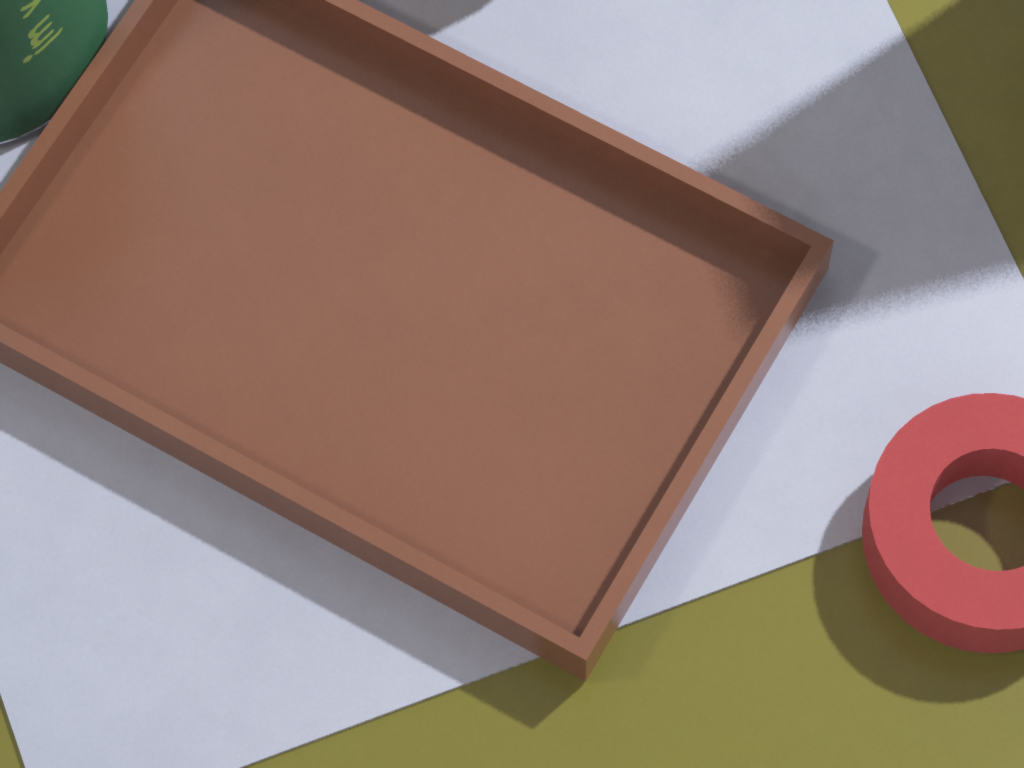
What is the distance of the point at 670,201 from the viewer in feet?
2.717

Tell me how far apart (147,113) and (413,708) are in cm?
17.8

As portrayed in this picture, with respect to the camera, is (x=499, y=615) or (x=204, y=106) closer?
(x=499, y=615)

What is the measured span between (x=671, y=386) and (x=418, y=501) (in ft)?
0.234

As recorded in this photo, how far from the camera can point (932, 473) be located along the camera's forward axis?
78.1 cm

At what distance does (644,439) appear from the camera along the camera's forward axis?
803 mm

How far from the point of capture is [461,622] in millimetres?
788

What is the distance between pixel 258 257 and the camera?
823 millimetres

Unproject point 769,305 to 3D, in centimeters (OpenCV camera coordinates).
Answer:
(6.6, -2.0, 81.6)

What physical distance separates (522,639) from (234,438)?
91 mm

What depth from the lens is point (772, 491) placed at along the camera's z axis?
80.0cm

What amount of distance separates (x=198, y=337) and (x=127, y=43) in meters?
0.083

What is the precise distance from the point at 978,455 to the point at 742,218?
8.7cm

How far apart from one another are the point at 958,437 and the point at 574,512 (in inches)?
3.83

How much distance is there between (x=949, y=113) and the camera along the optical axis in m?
0.842

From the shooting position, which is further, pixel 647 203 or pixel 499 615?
pixel 647 203

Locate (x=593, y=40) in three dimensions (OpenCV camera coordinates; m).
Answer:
(0.022, -0.092, 0.850)

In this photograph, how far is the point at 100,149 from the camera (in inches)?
32.90

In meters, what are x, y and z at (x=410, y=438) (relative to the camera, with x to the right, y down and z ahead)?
(-0.026, 0.014, 0.804)

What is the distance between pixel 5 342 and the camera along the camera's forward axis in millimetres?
799
